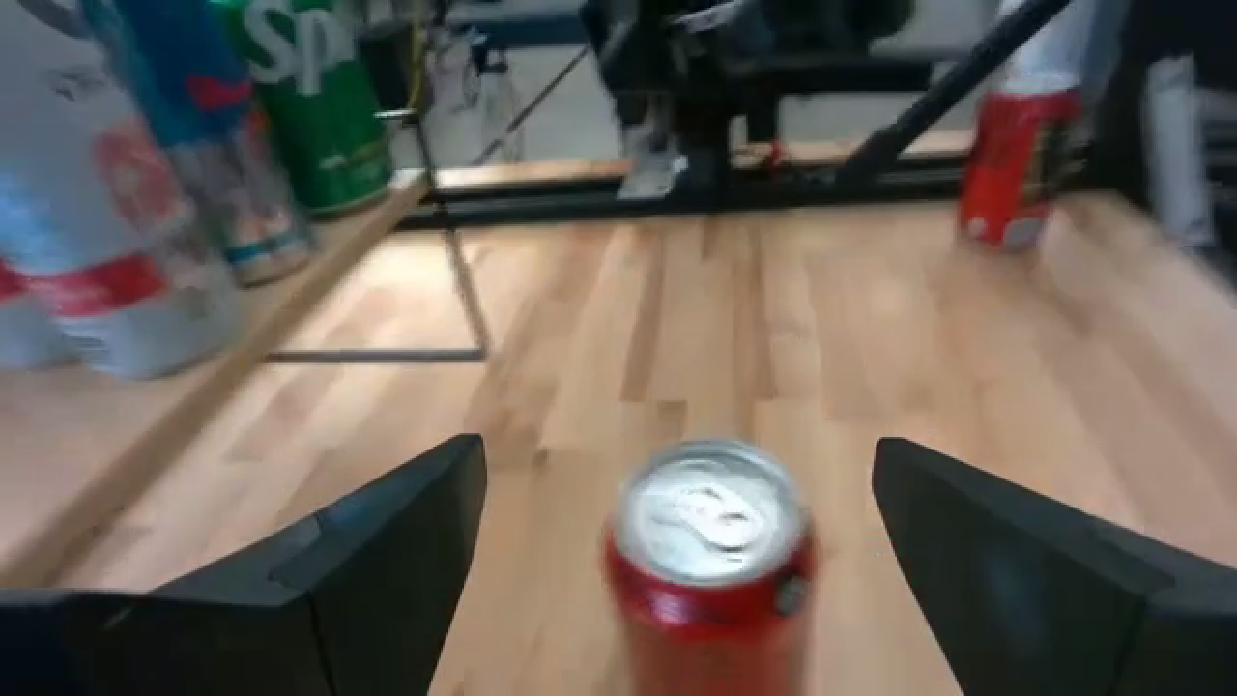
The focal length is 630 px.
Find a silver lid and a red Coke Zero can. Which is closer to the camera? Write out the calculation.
Silver lid: at (710, 515), depth ≈ 17.8 cm
Red Coke Zero can: at (1029, 113), depth ≈ 43.3 cm
Comparison: 17.8 < 43.3
Closer to the camera: silver lid
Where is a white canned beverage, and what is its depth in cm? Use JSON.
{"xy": [105, 244], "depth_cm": 20.2}
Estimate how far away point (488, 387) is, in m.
0.444
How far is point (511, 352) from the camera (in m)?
0.473
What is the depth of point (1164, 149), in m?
0.485
